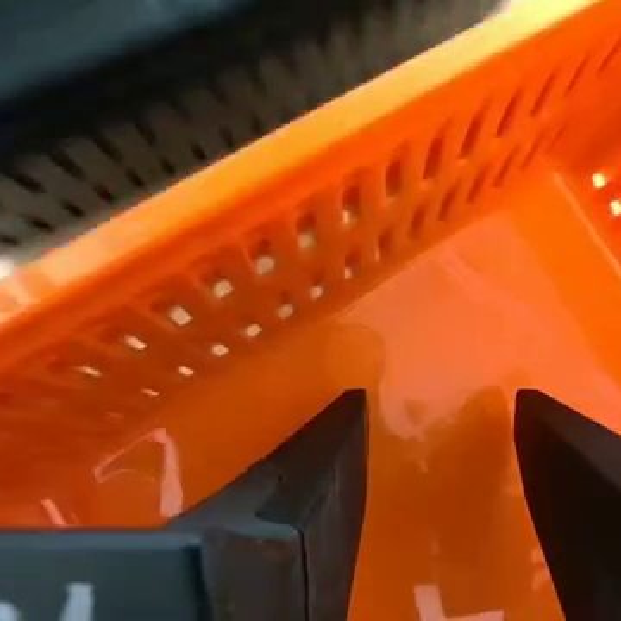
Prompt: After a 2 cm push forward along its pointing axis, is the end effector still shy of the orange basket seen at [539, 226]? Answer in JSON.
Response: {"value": true}

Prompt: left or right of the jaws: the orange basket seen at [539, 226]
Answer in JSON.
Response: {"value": "right"}

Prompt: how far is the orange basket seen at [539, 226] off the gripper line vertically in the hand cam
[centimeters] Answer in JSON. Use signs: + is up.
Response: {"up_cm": 2.7}

